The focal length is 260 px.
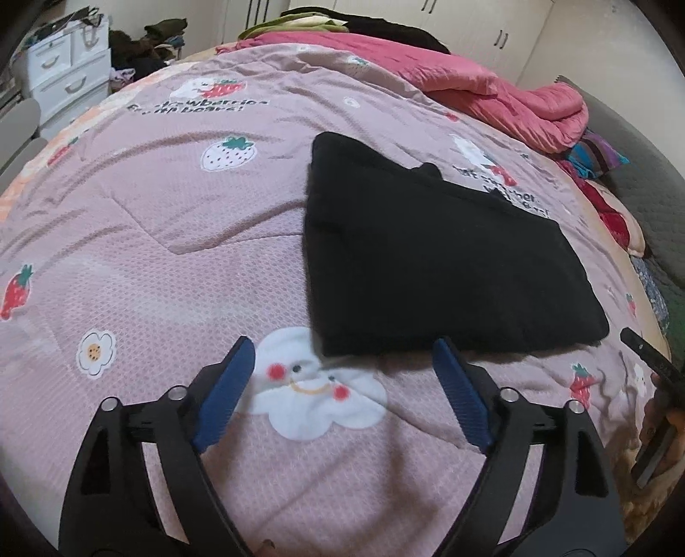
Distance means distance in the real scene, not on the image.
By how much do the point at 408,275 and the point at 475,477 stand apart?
16.1cm

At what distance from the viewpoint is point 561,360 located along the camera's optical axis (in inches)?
7.92

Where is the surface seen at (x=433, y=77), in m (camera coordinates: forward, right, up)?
(0.623, 0.287, 0.613)

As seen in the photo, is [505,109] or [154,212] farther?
[505,109]

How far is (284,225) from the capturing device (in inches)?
8.43

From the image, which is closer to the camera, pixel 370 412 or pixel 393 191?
pixel 370 412

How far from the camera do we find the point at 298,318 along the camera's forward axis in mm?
167

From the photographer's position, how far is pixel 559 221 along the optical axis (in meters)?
0.414

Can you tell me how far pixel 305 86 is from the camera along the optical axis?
1.348 ft

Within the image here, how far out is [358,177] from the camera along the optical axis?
0.245m

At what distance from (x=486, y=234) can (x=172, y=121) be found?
0.450 m

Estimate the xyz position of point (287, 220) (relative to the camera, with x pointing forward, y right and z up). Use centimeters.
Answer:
(21.8, -4.7, 4.4)

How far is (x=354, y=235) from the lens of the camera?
0.206m

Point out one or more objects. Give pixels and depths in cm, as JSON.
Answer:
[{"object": "black garment", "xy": [433, 262], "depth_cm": 21.4}, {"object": "pink strawberry-print bedspread", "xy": [171, 240], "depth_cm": 17.7}]

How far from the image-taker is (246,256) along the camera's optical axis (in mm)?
185

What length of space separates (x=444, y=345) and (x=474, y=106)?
3.412 feet

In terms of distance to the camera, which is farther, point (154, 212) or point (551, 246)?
point (551, 246)

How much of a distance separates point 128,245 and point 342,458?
0.722ft
